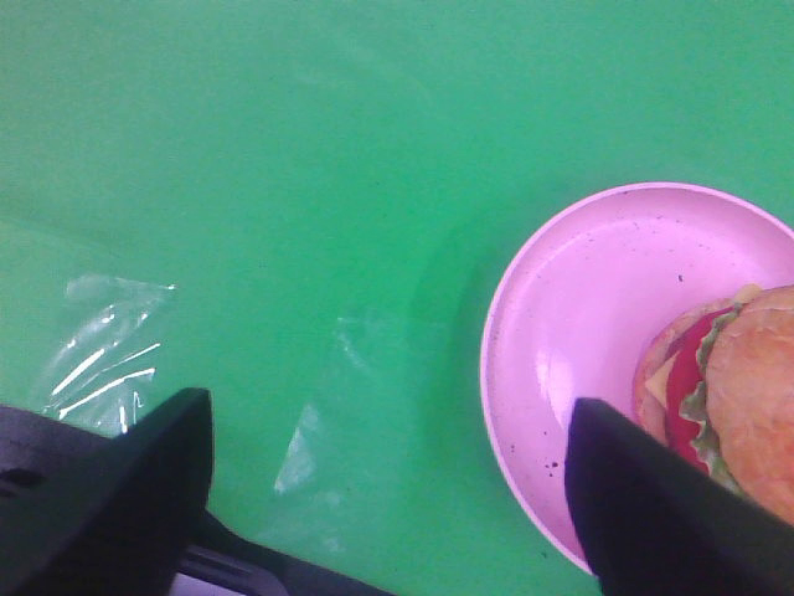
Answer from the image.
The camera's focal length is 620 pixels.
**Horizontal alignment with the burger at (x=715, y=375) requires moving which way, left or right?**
right

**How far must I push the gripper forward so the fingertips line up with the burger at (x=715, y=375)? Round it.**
14cm

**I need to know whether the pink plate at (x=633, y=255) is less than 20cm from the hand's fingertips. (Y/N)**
N

